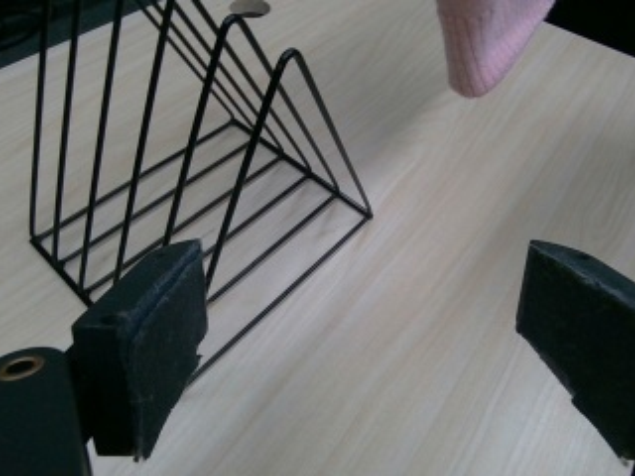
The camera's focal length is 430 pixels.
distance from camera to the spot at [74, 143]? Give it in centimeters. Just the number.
37.2
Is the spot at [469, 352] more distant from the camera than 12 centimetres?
yes
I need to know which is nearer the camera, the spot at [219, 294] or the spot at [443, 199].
spot at [219, 294]
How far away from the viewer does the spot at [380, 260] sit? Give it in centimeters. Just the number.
32.1
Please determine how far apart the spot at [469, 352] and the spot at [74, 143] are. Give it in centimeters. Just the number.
35.9
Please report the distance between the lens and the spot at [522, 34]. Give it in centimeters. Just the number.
26.8
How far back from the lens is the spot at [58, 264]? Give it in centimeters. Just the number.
29.7
